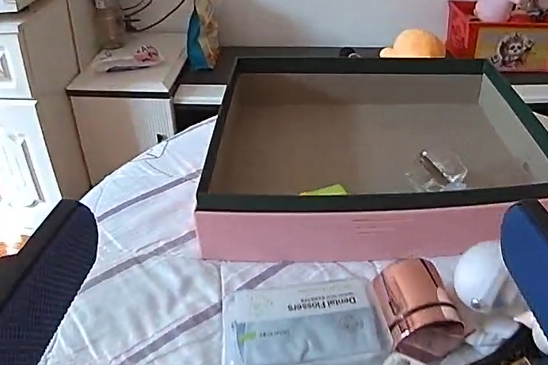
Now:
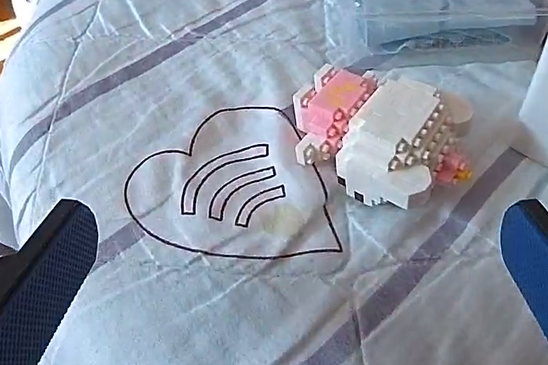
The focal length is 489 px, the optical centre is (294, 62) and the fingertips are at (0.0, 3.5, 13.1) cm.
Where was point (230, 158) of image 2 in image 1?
out of view
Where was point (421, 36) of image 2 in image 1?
out of view
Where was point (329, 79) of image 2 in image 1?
out of view
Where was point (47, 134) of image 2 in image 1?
out of view
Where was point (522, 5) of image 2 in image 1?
[368, 344]
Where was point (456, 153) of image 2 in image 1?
out of view
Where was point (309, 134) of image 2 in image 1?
out of view
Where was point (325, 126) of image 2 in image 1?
out of view
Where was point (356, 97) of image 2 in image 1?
out of view
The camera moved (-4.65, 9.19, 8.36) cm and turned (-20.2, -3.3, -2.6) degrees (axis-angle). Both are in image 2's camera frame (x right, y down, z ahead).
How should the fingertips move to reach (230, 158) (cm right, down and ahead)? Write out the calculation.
In image 1: out of view, so can't triangulate
Depth by eye ≈ 15.9 cm
Right of the camera = (x - centre x) * depth / focal length = (230 - 294) * 15.9 / 489 = -2.1 cm
Down from the camera = (y - centre y) * depth / focal length = (158 - 62) * 15.9 / 489 = 3.1 cm
Offset = (right, down, depth) - fingertips = (-2.1, 3.1, 15.9) - (0.0, 3.5, 13.1) = (-2.1, -0.4, 2.8) cm
Would closing now pinch that exact spot? no
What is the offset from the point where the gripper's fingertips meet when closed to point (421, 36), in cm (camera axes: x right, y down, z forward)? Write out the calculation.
In image 1: out of view, so can't triangulate
Depth by eye ≈ 19.6 cm
Right of the camera = (x - centre x) * depth / focal length = (421 - 294) * 19.6 / 489 = 5.1 cm
Down from the camera = (y - centre y) * depth / focal length = (36 - 62) * 19.6 / 489 = -1.0 cm
Offset = (right, down, depth) - fingertips = (5.1, -1.0, 19.6) - (0.0, 3.5, 13.1) = (5.1, -4.5, 6.5) cm
Would closing now pinch that exact spot? no
